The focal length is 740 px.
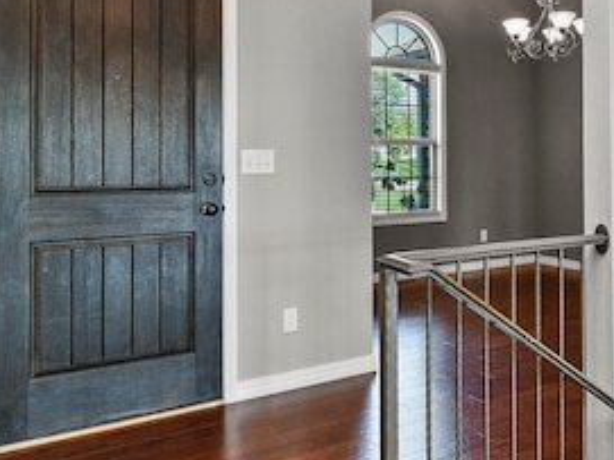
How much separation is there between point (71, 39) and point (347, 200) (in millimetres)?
1466

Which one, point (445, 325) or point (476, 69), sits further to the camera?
point (476, 69)

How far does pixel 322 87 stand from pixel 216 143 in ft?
2.14

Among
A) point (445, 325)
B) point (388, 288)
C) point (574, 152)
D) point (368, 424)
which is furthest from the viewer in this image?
point (574, 152)

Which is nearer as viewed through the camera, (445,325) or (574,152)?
(445,325)

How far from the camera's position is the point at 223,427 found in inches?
129

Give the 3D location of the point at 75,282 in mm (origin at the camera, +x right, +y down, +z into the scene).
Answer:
(-926, 217, 3260)

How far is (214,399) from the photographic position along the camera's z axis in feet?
11.6

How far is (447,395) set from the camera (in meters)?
3.49

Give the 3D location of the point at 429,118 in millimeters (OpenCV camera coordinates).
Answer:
(1172, -1049, 6903)

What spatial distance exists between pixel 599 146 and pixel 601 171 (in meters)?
0.08

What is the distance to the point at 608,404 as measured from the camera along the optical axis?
229cm

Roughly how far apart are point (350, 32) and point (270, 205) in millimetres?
996

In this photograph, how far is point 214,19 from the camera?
137 inches

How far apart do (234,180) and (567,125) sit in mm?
4578

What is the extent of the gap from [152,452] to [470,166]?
15.7 feet

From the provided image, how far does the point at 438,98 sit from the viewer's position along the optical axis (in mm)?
6856

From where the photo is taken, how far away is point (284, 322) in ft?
12.1

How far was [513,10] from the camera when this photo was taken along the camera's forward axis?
722 cm

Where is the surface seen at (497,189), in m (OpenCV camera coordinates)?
(1.91, -0.41, 7.19)

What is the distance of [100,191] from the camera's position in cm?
328

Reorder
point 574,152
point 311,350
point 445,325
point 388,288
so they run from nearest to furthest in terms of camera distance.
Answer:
point 388,288
point 311,350
point 445,325
point 574,152

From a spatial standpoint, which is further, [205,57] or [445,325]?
[445,325]
